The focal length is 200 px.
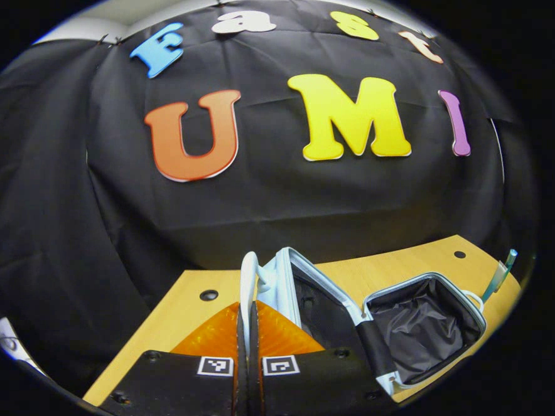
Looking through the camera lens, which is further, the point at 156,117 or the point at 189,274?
the point at 189,274

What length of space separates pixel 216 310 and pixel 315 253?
1.102 feet

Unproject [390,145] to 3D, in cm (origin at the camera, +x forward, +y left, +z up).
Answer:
(49.0, -33.8, 20.6)

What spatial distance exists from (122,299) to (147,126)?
2.096 feet

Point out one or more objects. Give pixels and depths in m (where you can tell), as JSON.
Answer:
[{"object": "bench", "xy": [400, 261], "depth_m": 0.573}, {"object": "suitcase", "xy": [351, 302]}]

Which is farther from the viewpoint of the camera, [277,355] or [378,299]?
[378,299]

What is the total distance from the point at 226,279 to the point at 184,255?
0.165m

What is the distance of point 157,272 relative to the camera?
55.4cm

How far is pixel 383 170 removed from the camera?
50.7 cm

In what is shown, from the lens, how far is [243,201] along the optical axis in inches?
20.98

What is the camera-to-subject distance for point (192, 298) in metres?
0.454

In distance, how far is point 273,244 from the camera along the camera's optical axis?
56.7cm

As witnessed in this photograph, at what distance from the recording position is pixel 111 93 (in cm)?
39.2

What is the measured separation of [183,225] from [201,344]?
53.3cm

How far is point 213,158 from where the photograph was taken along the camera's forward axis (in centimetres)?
50.6

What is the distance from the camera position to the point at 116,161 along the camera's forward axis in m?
0.447

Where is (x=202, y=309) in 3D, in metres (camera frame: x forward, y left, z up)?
(0.415, 0.181, -0.290)

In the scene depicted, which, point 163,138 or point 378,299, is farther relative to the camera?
point 163,138
